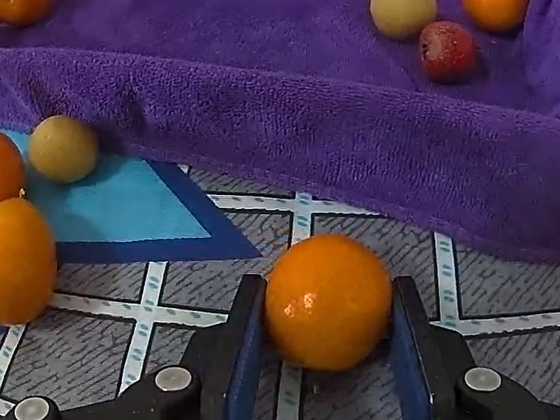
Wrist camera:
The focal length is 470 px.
[request] Someone wants to drag the purple towel located at (209,29) to the yellowish fruit located at (401,8). Do they drag it right or left in the picture?
[reply] right
[request] Camera directions only: what left/right, up/down and forward/back move takes the yellowish fruit located at (401,8) to the orange located at (328,289)? Give it in cm. No need to be exact. Use signs: + is left and down and forward.
[reply] (+3, +9, -8)
[request] Would the red fruit located at (448,47) need to be nudged right or left to be horizontally centred in the image?
[reply] left
[request] For the orange located at (328,289) to reach the purple towel located at (209,29), which depth direction relative to the camera is needed: farther or closer?
[reply] farther
[request] I need to know whether the orange located at (328,289) is narrow enough for fingers that open to 5 centimetres. Is it? Write 1 for yes and 0 for no.
[reply] 1
[request] Suppose the red fruit located at (448,47) doesn't move. Would the orange located at (328,289) have to travel farther from the camera or closer to the camera to reach it?
[reply] farther
